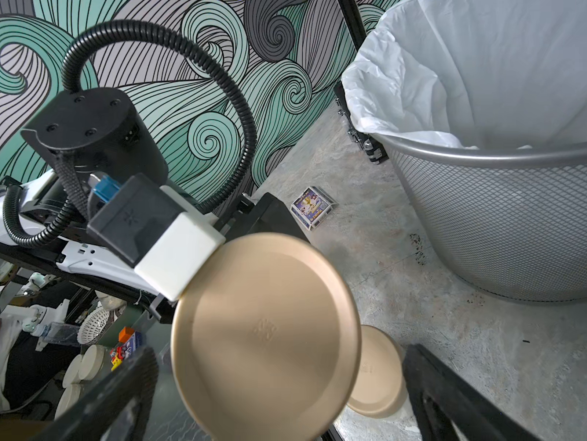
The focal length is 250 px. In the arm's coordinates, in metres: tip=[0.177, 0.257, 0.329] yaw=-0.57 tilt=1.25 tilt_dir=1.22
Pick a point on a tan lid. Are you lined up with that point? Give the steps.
Tan lid: at (378, 397)
Where the gripper would land, going straight down: (284, 362)
Offset right in the image ≈ -0.016 m, after correcting for the viewing angle (in raw pixels, the point is right of the landing spot)
Offset up in the image ≈ 0.014 m, after correcting for the viewing angle (in raw pixels, the point is below the landing spot)
Image right, in the arm's axes = (cos(yaw), sin(yaw)) = (cos(-0.57), sin(-0.57)) = (0.842, -0.540)
Image up, in the arm's axes = (-sin(yaw), cos(yaw)) = (0.540, 0.842)
Move = offset right * image right + offset up * image up = -0.016 * (0.842, -0.540) + 0.014 * (0.540, 0.842) = (-0.006, 0.020) m
New position = tip + move = (0.177, 0.257) + (-0.006, 0.020) = (0.171, 0.277) m
Distance to move = sqrt((-0.006)^2 + 0.020^2) = 0.021 m
Lined up (within 0.02 m)? 0.021 >= 0.02, so no
